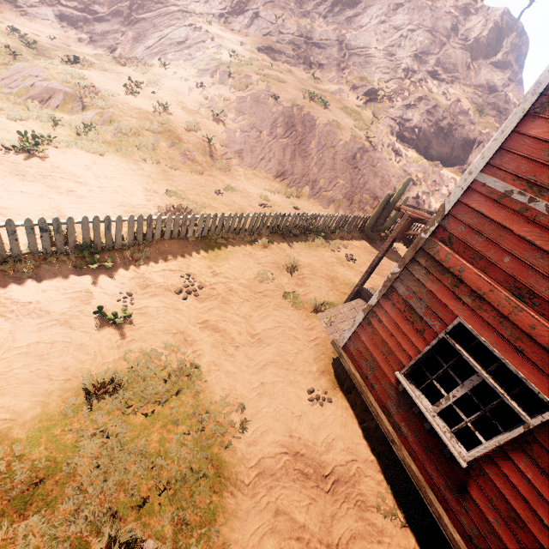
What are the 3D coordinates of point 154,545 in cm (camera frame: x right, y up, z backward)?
(-149, -337, -342)

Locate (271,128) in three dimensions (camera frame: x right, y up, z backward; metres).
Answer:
(-0.18, 8.97, -16.83)

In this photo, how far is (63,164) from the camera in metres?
9.30

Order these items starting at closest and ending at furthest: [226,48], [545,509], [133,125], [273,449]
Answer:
1. [545,509]
2. [273,449]
3. [133,125]
4. [226,48]

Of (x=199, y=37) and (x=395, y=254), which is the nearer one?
(x=395, y=254)

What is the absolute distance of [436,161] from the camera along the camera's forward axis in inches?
885

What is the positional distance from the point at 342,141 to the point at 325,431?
1706cm

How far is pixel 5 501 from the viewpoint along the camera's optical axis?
332cm

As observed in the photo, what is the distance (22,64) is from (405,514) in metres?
21.8

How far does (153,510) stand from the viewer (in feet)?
12.1

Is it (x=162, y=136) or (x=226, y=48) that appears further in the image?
(x=226, y=48)

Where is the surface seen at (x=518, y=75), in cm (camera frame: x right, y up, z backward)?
(3042, 2476, -3422)

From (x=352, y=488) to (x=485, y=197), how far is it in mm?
5177

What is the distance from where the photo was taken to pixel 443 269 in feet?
14.0

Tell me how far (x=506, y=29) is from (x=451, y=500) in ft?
173

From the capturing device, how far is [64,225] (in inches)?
265

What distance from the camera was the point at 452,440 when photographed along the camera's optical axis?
13.2 ft

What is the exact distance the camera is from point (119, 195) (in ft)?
29.8

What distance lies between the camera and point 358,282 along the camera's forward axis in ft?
26.8

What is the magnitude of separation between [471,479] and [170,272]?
7.22 meters

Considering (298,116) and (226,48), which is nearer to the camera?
(298,116)

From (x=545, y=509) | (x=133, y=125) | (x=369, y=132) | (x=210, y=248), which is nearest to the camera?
(x=545, y=509)

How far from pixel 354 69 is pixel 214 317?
1189 inches
